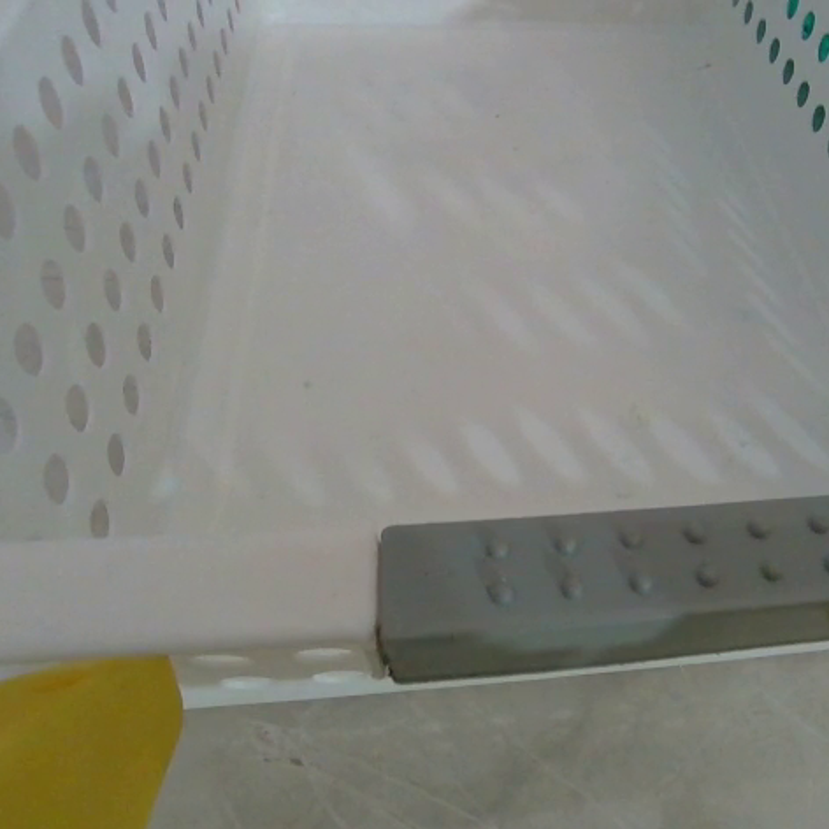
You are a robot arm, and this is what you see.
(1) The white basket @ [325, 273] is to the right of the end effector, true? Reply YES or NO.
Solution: NO
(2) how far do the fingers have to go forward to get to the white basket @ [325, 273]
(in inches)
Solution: About 5 in
